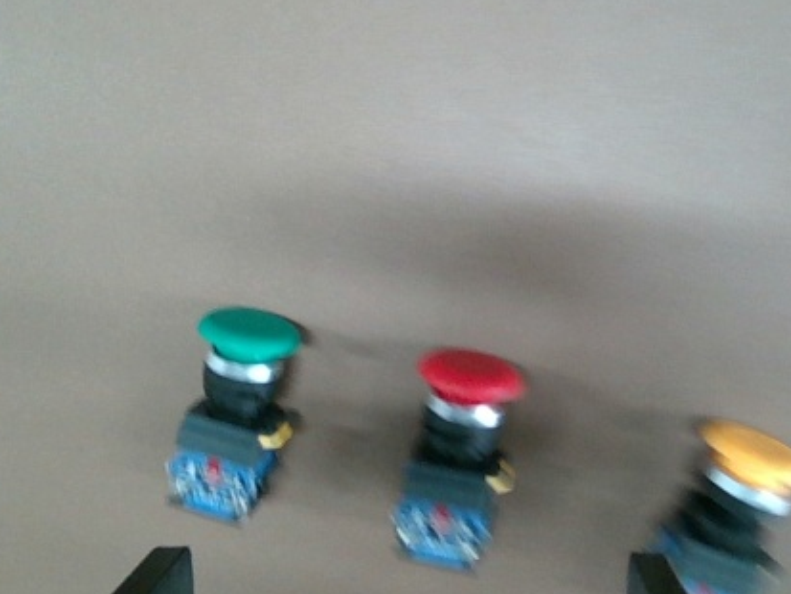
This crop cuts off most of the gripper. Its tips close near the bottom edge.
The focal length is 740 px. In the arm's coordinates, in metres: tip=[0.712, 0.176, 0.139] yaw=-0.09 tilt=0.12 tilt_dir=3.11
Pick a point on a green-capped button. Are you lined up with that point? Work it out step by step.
Green-capped button: at (246, 336)
Where the gripper would land: (469, 426)
Offset right in the image ≈ -0.083 m
Offset up in the image ≈ 0.034 m
Image right, in the arm's axes = (cos(yaw), sin(yaw)) = (cos(-0.09), sin(-0.09)) = (0.996, -0.090)
Image up, in the arm's axes = (-sin(yaw), cos(yaw)) = (0.090, 0.996)
Move = offset right * image right + offset up * image up = -0.083 * (0.996, -0.090) + 0.034 * (0.090, 0.996) = (-0.080, 0.041) m
Target = tip + move = (0.712, 0.176) + (-0.080, 0.041) = (0.632, 0.217) m
Length of the move = sqrt((-0.080)^2 + 0.041^2) = 0.090 m
Lined up (within 0.02 m)? 0.090 >= 0.02, so no
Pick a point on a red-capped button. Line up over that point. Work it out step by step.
Red-capped button: at (464, 376)
Where the gripper would land: (469, 426)
Offset right in the image ≈ -0.001 m
Offset up in the image ≈ 0.019 m
Image right, in the arm's axes = (cos(yaw), sin(yaw)) = (cos(-0.09), sin(-0.09)) = (0.996, -0.090)
Image up, in the arm's axes = (-sin(yaw), cos(yaw)) = (0.090, 0.996)
Move = offset right * image right + offset up * image up = -0.001 * (0.996, -0.090) + 0.019 * (0.090, 0.996) = (0.001, 0.019) m
Target = tip + move = (0.712, 0.176) + (0.001, 0.019) = (0.713, 0.195) m
Length of the move = sqrt(0.001^2 + 0.019^2) = 0.019 m
Already lined up (within 0.02 m)? 0.019 < 0.02, so yes
